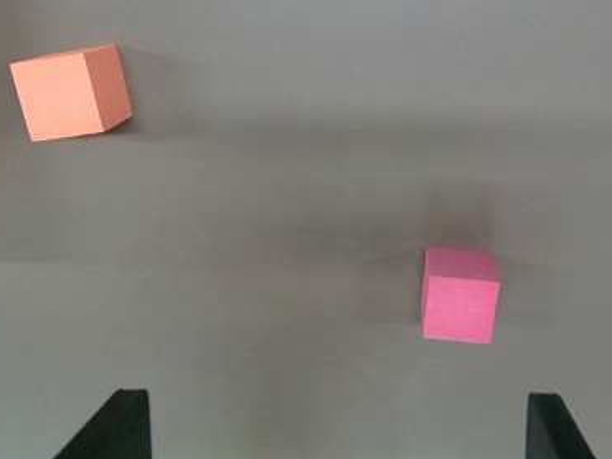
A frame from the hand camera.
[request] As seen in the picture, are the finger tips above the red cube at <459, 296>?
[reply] No.
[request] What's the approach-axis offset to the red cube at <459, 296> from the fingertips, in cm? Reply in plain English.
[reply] 35.9 cm or so.
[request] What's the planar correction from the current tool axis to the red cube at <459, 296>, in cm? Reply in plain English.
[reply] Go 7.4 cm to the right and 7.7 cm down.
